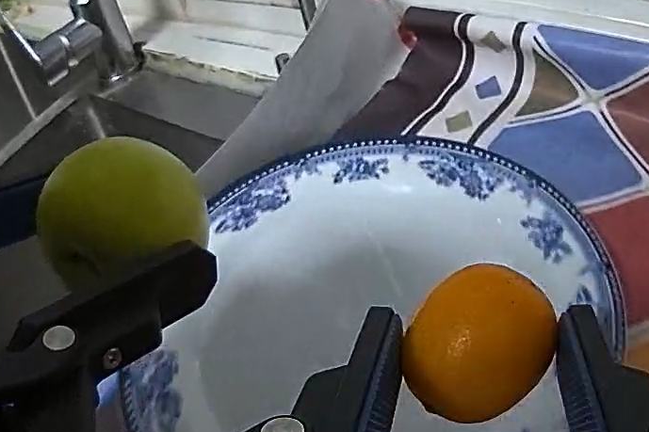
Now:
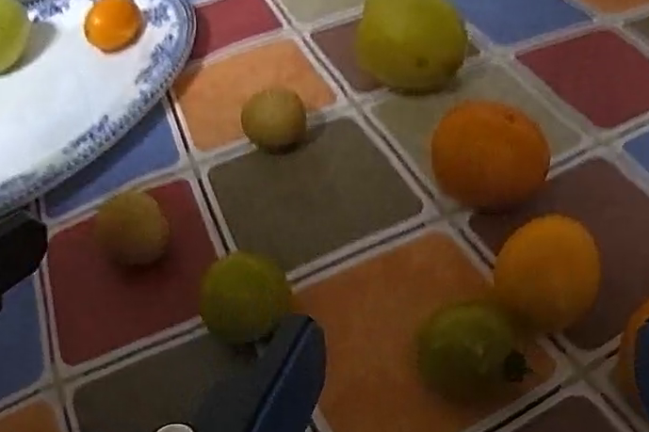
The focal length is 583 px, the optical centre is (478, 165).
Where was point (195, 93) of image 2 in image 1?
hidden
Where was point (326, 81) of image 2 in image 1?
out of view
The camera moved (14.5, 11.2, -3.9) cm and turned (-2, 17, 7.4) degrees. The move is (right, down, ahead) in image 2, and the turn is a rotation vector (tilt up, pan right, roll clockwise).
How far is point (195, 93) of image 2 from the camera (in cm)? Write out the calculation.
Match in image 1: hidden, so can't triangulate
Depth ≈ 25.8 cm
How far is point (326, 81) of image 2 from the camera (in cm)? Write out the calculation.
Match in image 1: out of view, so can't triangulate
Depth ≈ 26.8 cm
